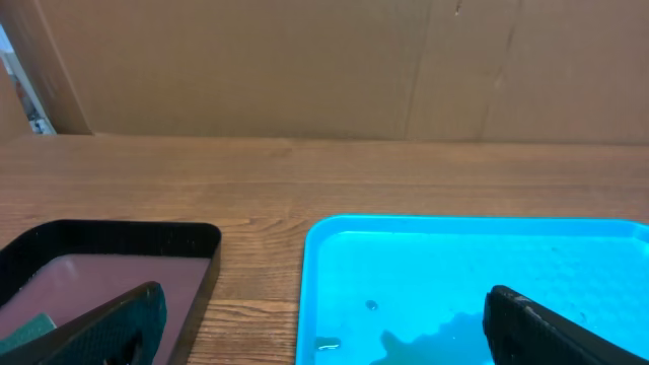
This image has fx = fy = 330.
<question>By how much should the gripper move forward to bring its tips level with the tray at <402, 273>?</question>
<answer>0.183 m</answer>
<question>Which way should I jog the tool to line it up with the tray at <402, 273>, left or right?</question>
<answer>Right</answer>
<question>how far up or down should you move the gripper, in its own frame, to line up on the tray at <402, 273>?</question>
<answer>Down by 0.151 m</answer>
